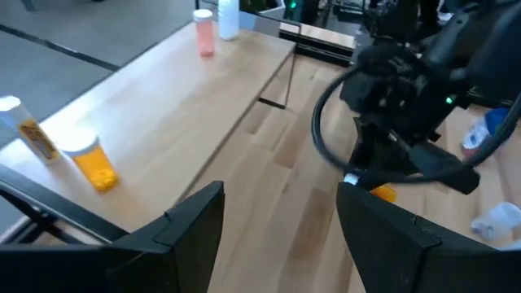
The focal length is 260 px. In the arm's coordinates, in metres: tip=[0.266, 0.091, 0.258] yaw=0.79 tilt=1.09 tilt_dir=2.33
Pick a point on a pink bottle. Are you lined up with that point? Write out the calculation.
Pink bottle: pixel (206, 37)
Where the gripper would land, going straight down: (265, 286)
Gap right in the image ≈ -0.089 m
Gap up in the image ≈ 0.329 m
Image right, in the arm's axes = (cos(yaw), sin(yaw)) = (cos(0.79), sin(0.79)) = (0.704, 0.710)
Image up, in the arm's axes = (-sin(yaw), cos(yaw)) = (-0.710, 0.704)
Move = gap right × image right + gap up × image up = -0.089 × (0.704, 0.710) + 0.329 × (-0.710, 0.704) = (-0.296, 0.168) m
New position = tip + move = (0.266, 0.091) + (-0.296, 0.168) = (-0.030, 0.259) m
Distance to move = √((-0.296)² + 0.168²) = 0.340 m
Lined up (within 0.02 m)? 0.340 ≥ 0.02, so no
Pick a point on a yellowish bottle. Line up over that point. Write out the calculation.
Yellowish bottle: pixel (32, 133)
Where the gripper would land, going straight down: (265, 286)
Gap right in the image ≈ -0.212 m
Gap up in the image ≈ 0.108 m
Image right, in the arm's axes = (cos(yaw), sin(yaw)) = (cos(0.79), sin(0.79)) = (0.704, 0.710)
Image up, in the arm's axes = (-sin(yaw), cos(yaw)) = (-0.710, 0.704)
Move = gap right × image right + gap up × image up = -0.212 × (0.704, 0.710) + 0.108 × (-0.710, 0.704) = (-0.226, -0.074) m
New position = tip + move = (0.266, 0.091) + (-0.226, -0.074) = (0.040, 0.017) m
Distance to move = √((-0.226)² + (-0.074)²) = 0.238 m
Lined up already (within 0.02 m)? 0.238 ≥ 0.02, so no
